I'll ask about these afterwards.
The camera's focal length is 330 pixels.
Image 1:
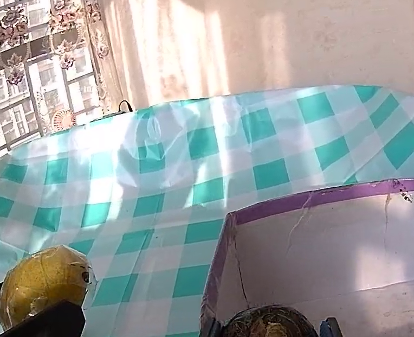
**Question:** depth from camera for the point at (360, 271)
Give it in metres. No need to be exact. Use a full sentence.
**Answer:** The point at (360, 271) lies at roughly 0.30 metres from the camera.

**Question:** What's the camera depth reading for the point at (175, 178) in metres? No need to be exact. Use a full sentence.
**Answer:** The estimated depth of the point at (175, 178) from the camera is 0.65 metres.

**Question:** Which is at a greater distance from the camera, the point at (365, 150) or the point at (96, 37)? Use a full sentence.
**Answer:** Comparing the point at (365, 150) with the point at (96, 37), the object at greater depth is the point at (96, 37).

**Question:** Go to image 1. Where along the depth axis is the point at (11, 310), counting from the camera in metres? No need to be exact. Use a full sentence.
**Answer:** The z-distance from the camera to the point at (11, 310) is 0.12 metres.

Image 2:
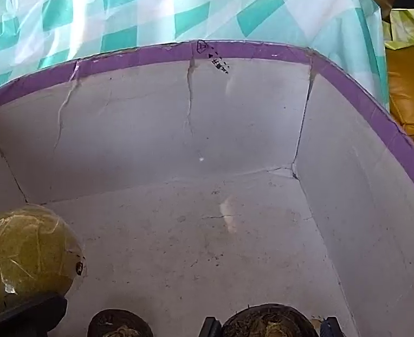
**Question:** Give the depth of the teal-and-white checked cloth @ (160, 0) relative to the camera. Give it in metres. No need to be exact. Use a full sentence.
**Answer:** Judging by eye, the teal-and-white checked cloth @ (160, 0) is 0.48 metres from the camera.

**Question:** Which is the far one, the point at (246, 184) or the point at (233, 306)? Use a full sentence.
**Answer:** Of the point at (246, 184) and the point at (233, 306), the camera is farther from the point at (246, 184).

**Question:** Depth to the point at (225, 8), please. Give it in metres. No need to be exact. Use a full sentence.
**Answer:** Looking through the camera, the point at (225, 8) is about 0.40 metres away.

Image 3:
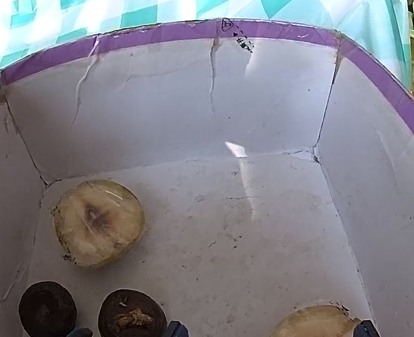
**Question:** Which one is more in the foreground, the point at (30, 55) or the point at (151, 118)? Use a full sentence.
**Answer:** Looking at the point at (30, 55) and the point at (151, 118), what sits nearer the lens is the point at (30, 55).

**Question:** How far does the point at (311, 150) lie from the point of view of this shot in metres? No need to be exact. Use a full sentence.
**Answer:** The z-distance from the camera to the point at (311, 150) is 0.28 metres.

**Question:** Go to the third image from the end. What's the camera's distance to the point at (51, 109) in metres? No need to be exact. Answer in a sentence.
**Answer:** The distance between the camera and the point at (51, 109) comes out to 1.43 metres.

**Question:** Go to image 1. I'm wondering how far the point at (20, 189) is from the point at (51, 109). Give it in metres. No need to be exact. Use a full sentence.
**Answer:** A straight line from the point at (51, 109) to the point at (20, 189) would be 0.89 metres long.

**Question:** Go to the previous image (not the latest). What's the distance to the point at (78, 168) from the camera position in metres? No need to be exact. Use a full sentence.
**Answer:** The range from the camera to the point at (78, 168) is 0.26 metres.

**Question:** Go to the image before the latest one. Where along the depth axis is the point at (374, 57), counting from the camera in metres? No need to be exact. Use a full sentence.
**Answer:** Seen from the camera, the point at (374, 57) lies at a depth of 0.23 metres.

